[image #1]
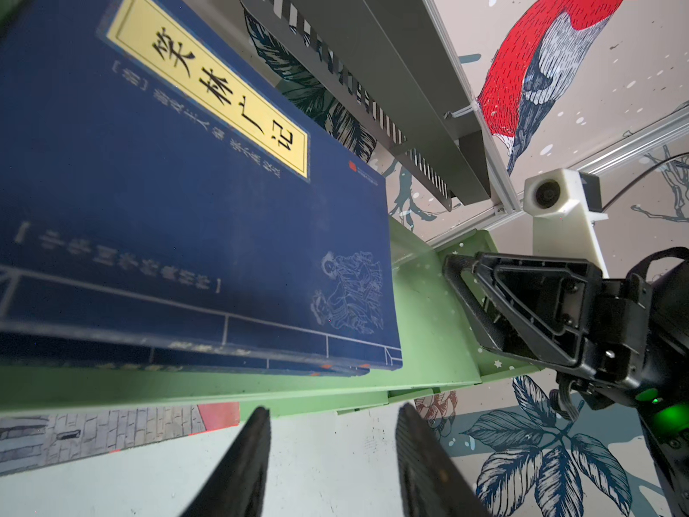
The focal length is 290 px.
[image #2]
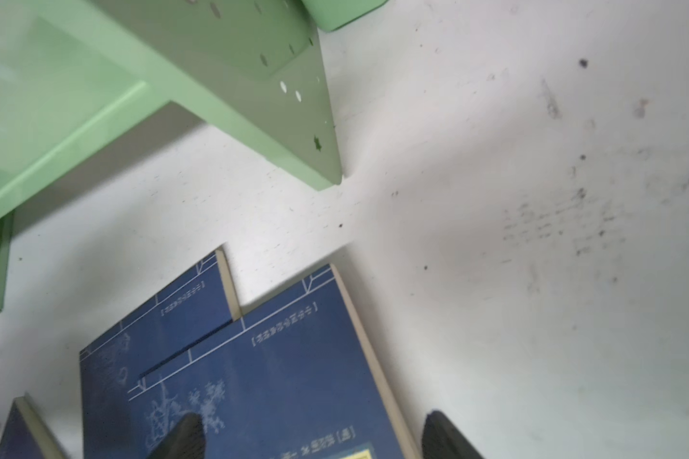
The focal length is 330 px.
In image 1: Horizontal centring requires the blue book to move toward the right.
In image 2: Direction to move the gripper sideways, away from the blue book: right.
